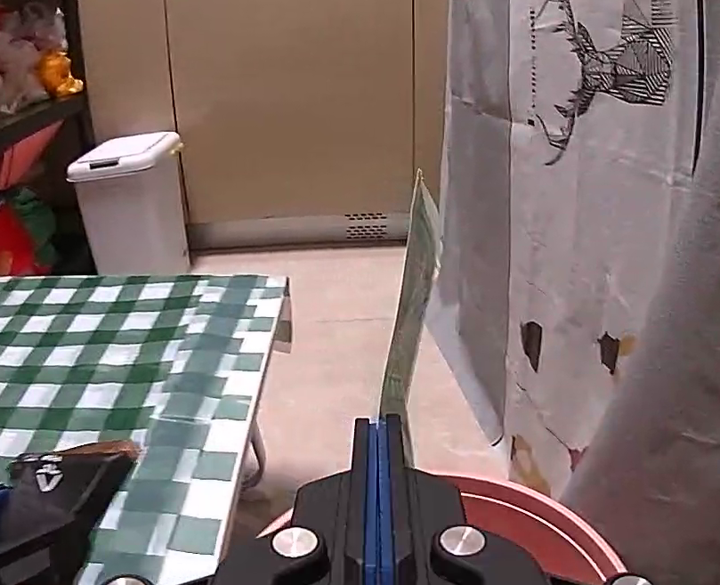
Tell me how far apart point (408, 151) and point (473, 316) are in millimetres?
516

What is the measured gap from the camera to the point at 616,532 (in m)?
0.293

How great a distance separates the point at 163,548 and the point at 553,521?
249 mm

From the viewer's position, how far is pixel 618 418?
0.291 m

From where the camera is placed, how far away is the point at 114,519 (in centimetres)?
29.1

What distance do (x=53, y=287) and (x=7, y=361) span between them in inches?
5.80

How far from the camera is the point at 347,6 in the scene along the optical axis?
3.504 ft

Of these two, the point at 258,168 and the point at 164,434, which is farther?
the point at 258,168

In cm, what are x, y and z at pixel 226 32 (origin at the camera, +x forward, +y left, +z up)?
(108.4, 29.6, 57.2)

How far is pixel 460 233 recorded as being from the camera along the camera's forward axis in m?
0.947

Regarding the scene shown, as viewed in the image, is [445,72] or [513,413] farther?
[445,72]

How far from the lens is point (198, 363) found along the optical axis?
1.424ft

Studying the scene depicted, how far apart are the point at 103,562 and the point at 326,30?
1.103 metres

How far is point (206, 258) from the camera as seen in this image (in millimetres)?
1326

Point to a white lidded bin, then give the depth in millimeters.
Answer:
(132, 204), 1008 millimeters

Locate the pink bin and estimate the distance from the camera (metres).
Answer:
(541, 510), 0.337 metres

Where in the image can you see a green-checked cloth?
[19,368]

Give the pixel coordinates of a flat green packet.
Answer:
(416, 288)

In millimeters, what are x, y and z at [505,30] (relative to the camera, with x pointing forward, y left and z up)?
(564, -165, 303)

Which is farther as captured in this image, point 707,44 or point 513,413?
point 513,413

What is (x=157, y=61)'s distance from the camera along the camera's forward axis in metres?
1.098
